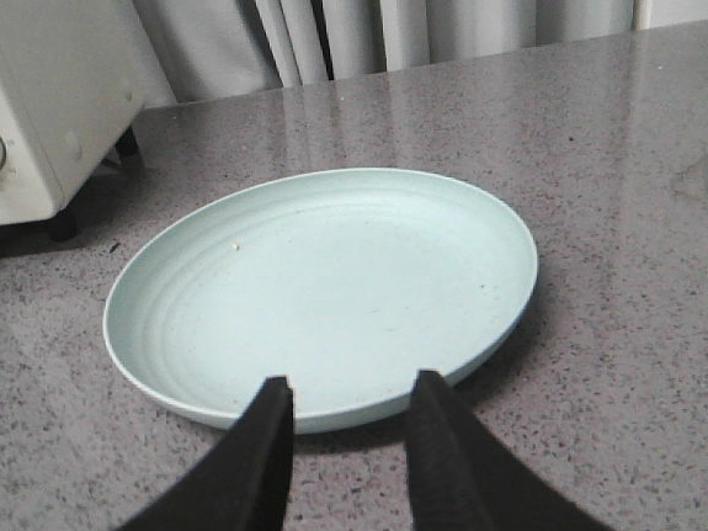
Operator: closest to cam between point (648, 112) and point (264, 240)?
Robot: point (264, 240)
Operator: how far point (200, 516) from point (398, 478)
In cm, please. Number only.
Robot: 15.5
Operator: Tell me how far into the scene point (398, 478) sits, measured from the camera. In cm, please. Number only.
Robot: 21.4
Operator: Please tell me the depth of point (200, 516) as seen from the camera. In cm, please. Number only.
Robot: 6.9
